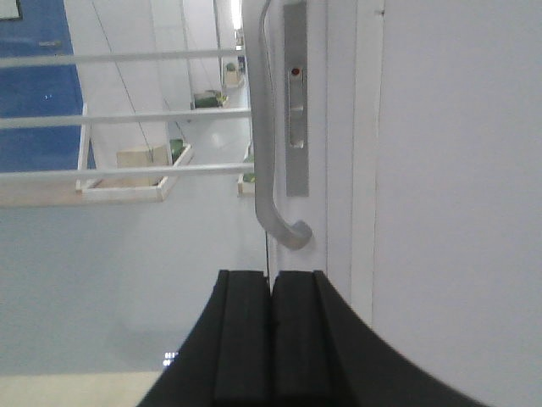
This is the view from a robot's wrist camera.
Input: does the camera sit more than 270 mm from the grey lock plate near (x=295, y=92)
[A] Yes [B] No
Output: A
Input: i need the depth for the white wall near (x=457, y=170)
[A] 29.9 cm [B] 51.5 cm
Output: B
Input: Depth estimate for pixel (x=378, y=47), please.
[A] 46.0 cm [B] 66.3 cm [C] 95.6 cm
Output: A
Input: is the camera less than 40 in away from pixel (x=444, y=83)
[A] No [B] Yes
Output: B
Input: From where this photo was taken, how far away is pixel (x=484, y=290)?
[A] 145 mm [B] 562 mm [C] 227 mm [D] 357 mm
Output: B
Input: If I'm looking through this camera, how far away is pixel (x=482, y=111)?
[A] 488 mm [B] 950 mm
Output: A
